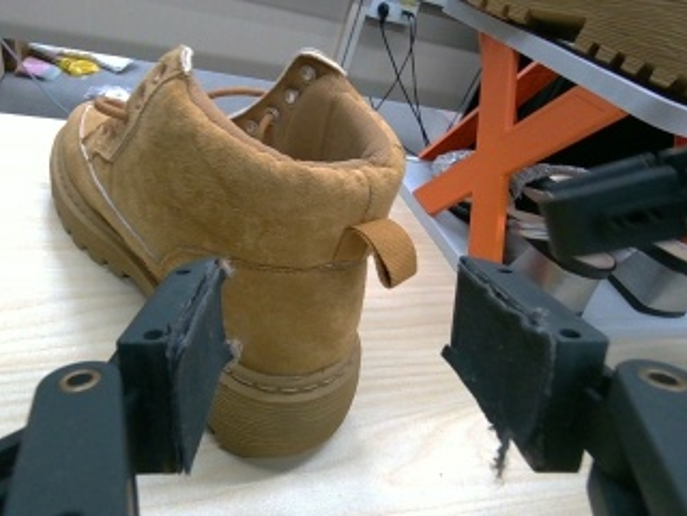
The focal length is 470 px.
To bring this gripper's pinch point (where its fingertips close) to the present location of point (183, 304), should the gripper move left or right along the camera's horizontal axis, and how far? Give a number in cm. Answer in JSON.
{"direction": "left", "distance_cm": 2.7}

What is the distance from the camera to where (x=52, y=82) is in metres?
1.808

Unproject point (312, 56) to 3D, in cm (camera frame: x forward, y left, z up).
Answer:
(21.4, 1.5, 9.2)

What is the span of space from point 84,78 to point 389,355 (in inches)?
85.03

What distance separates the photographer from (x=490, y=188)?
363 millimetres

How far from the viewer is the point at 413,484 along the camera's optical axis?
0.231 meters

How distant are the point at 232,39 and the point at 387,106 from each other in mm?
974

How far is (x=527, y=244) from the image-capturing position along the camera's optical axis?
1.198 feet

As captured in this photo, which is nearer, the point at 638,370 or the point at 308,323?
the point at 638,370

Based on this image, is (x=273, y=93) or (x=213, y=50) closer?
(x=273, y=93)

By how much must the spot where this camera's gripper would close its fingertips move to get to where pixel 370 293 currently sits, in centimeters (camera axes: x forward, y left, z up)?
(22.4, -1.9, -1.8)

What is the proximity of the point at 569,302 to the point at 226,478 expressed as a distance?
0.907 ft

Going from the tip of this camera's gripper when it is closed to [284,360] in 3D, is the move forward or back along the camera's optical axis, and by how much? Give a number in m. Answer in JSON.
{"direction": "forward", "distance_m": 0.078}

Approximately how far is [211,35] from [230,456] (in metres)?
1.522

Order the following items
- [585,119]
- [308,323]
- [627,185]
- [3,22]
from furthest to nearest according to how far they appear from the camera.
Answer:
1. [3,22]
2. [585,119]
3. [308,323]
4. [627,185]

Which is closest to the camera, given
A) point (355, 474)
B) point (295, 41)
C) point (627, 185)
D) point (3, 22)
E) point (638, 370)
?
point (638, 370)

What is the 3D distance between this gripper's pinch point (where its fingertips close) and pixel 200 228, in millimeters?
81

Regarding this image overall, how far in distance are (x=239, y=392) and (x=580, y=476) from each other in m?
0.203

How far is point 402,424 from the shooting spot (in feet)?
0.847

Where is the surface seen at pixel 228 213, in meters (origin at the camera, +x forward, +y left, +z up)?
(0.160, 0.040, 0.015)

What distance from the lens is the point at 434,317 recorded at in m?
0.341

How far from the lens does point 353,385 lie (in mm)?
226

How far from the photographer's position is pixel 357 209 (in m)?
0.161

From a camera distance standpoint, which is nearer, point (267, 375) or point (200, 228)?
point (200, 228)

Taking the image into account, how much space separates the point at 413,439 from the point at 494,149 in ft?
0.722

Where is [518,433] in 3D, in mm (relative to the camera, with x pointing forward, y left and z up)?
(83, -30, -30)

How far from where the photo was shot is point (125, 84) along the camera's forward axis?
199.0cm
